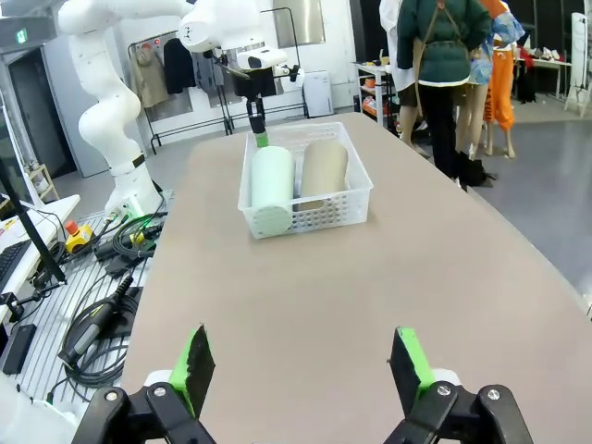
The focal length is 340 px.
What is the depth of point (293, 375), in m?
0.344
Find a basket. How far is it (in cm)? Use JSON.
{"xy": [347, 203], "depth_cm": 52.0}
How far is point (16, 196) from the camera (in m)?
0.527
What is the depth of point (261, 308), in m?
0.433
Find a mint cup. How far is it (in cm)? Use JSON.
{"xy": [272, 189], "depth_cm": 52.9}
